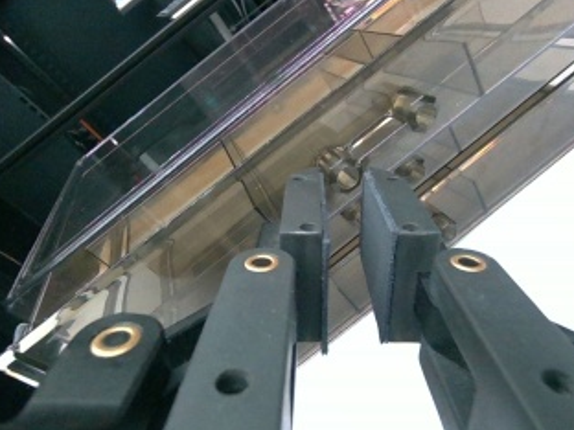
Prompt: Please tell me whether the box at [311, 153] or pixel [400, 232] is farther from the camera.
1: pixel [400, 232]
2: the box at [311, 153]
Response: 2

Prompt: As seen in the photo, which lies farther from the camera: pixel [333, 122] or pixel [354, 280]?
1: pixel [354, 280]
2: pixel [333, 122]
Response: 1

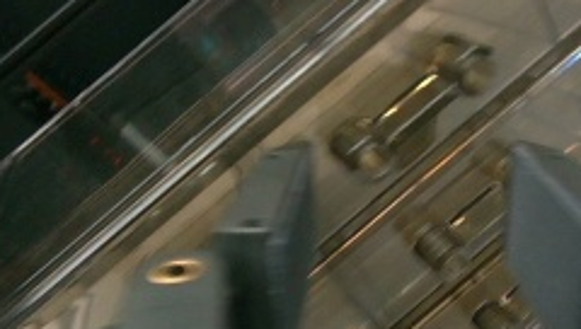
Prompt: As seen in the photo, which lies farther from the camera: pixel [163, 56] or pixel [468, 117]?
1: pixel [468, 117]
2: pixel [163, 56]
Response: 2

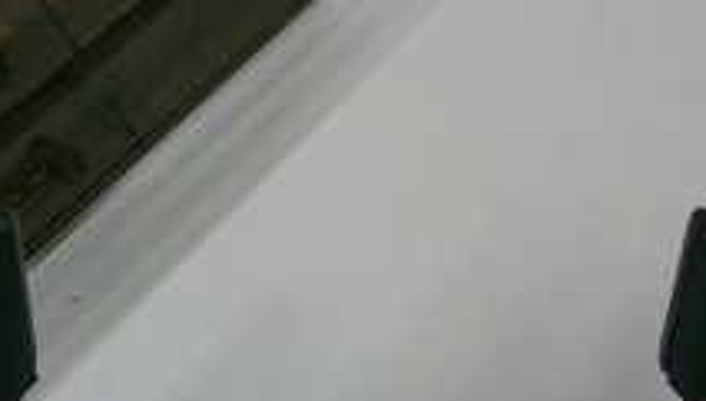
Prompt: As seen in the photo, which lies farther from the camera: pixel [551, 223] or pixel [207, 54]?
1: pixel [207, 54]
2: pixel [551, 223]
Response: 1

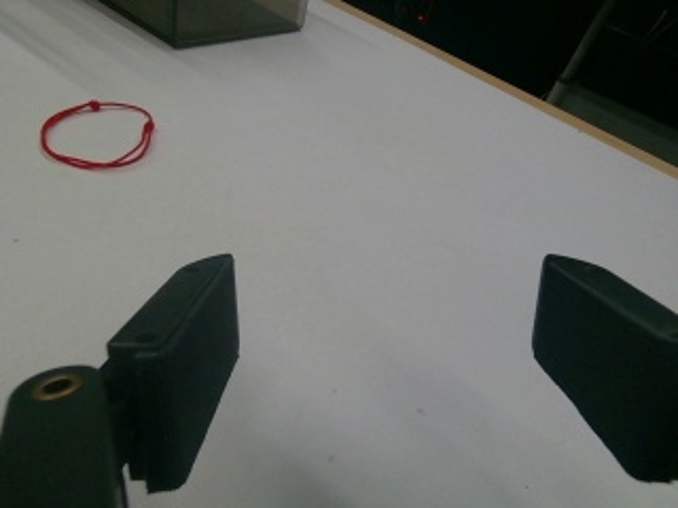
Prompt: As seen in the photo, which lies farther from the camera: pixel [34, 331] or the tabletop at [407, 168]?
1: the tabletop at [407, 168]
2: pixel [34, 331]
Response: 1

